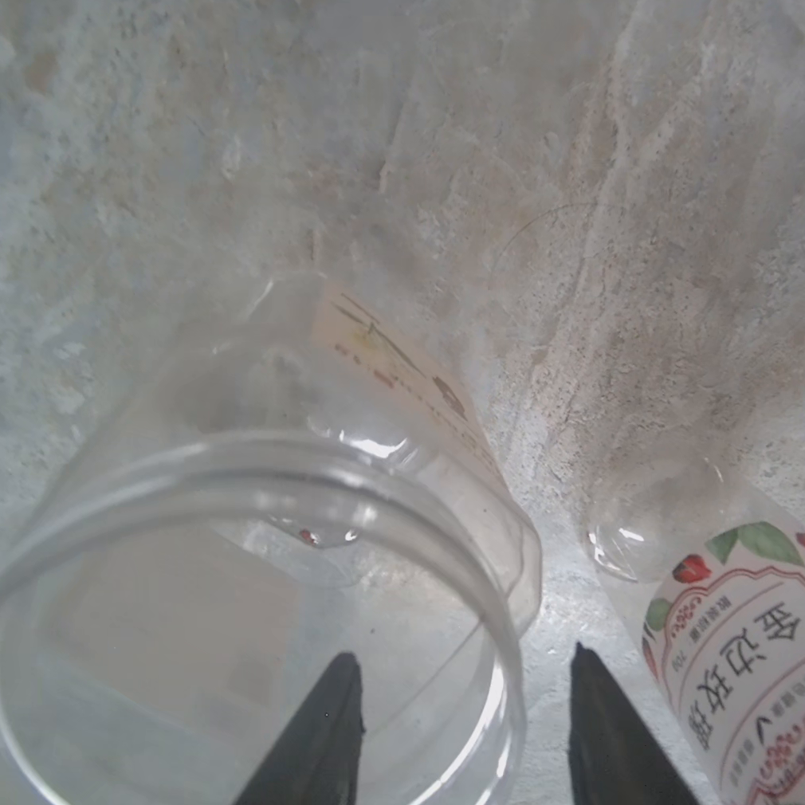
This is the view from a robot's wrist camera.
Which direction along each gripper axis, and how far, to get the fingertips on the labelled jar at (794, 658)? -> 0.073 m right, 0.021 m down and 0.017 m forward
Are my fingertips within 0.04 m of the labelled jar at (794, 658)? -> no
